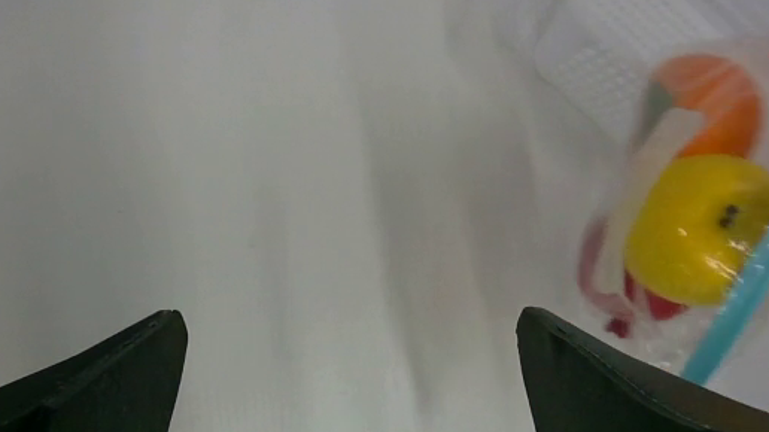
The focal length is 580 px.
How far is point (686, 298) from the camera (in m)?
0.276
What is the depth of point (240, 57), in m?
0.424
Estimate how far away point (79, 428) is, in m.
0.093
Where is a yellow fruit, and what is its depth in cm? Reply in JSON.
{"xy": [707, 212], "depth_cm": 26.8}
